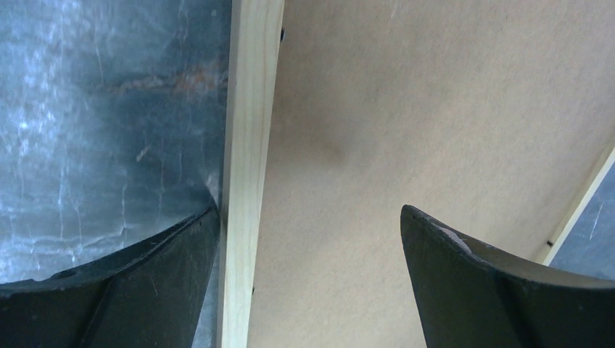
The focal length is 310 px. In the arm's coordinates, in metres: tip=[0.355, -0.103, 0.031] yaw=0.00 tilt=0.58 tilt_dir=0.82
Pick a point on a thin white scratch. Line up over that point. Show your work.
Thin white scratch: pixel (596, 222)
Spot straight below the gripper: (295, 197)
Error right in the image ~ 0.383 m
Error up in the image ~ -0.137 m
Image right, in the arm's axes = (cos(yaw), sin(yaw)) = (cos(0.00), sin(0.00)) = (1.000, 0.000)
Image up, in the arm's axes = (-sin(yaw), cos(yaw)) = (0.000, 1.000)
Move = error right * image right + error up * image up = 0.383 * (1.000, 0.000) + (-0.137) * (0.000, 1.000) = (0.383, -0.137) m
Target = tip + move = (0.355, -0.103) + (0.383, -0.137) = (0.738, -0.240) m
Length of the move = sqrt(0.383**2 + (-0.137)**2) = 0.407 m
Already lined up (within 0.02 m)? 0.407 >= 0.02, so no
